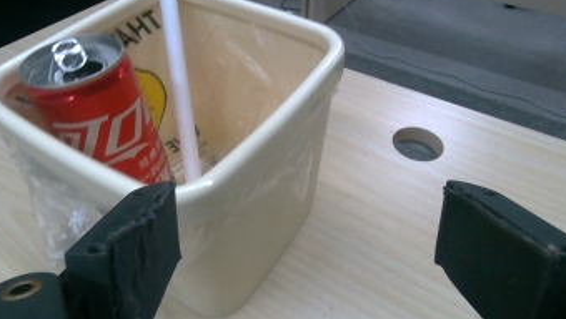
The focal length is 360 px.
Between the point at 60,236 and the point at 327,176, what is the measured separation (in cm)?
22.1

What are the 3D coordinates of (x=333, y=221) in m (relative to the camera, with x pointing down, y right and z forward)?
(0.053, 0.043, 0.306)

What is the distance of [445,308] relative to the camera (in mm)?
257

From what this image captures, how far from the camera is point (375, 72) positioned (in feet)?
5.566

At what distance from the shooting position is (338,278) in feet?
0.889

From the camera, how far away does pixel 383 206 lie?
31.7 cm

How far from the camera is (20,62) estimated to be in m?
0.200

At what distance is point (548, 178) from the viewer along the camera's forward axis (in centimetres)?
34.4

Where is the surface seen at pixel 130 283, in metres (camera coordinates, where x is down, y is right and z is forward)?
(0.024, -0.030, 0.068)

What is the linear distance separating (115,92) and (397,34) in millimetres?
1989

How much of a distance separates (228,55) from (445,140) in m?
0.238

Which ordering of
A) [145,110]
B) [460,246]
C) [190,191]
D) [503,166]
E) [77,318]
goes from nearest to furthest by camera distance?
[77,318], [460,246], [190,191], [145,110], [503,166]

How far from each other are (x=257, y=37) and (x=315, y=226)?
0.511 ft

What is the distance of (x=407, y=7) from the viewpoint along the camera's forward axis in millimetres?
2161

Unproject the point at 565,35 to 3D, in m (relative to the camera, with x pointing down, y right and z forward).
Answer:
(-0.651, 1.484, 1.956)

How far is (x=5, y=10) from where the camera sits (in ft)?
2.313

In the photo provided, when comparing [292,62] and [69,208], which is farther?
[292,62]

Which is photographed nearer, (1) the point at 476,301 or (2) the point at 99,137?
(1) the point at 476,301

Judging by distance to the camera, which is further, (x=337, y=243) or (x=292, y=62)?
(x=337, y=243)

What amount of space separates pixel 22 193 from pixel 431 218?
366 mm

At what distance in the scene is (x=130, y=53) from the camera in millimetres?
263

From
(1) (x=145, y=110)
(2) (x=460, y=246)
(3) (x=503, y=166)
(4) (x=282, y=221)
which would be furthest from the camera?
(3) (x=503, y=166)
